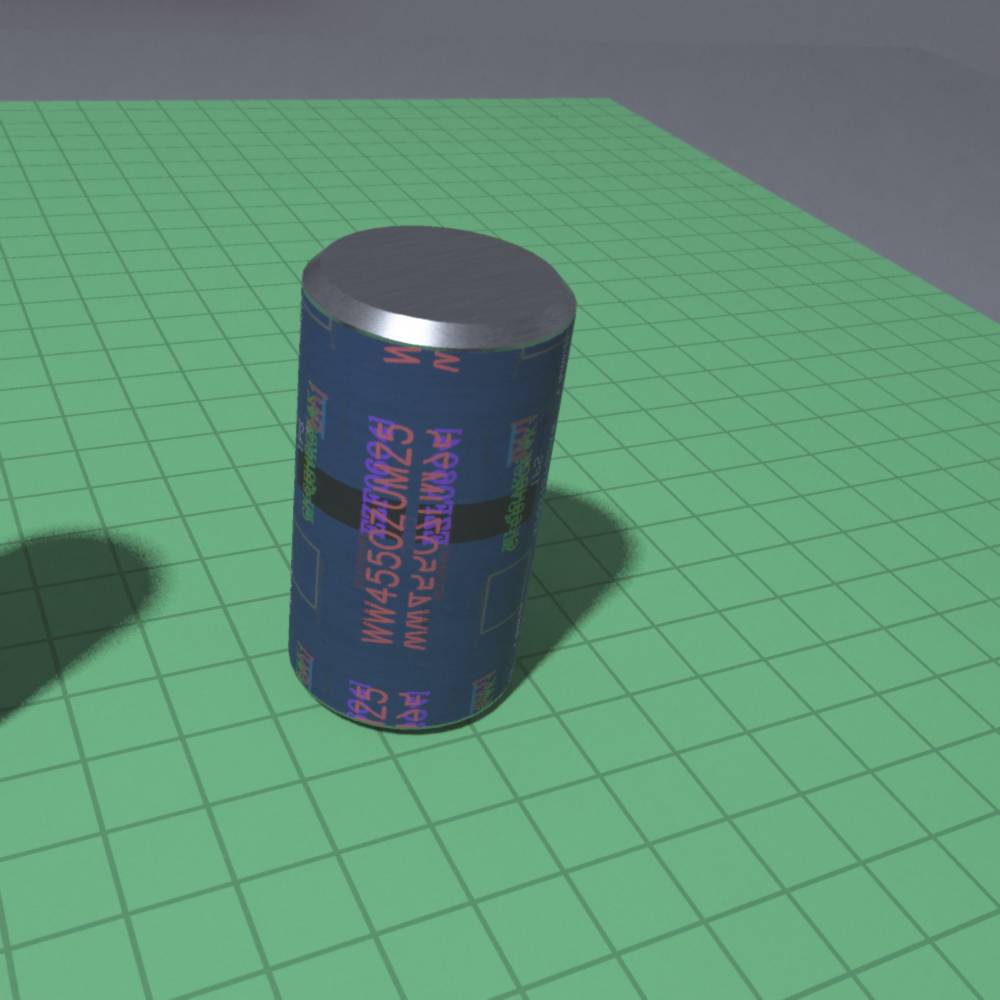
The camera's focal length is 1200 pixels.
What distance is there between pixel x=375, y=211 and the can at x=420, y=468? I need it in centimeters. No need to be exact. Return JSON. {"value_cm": 41}
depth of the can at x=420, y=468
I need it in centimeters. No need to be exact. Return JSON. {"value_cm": 28}
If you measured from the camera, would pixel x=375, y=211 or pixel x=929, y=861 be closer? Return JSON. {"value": "pixel x=929, y=861"}
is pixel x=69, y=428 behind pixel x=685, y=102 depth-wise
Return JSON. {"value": false}
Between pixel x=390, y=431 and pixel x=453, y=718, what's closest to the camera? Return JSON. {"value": "pixel x=390, y=431"}
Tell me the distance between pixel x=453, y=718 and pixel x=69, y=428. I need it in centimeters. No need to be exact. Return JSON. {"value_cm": 20}
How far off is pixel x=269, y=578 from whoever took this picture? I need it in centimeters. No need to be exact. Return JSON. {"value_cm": 37}
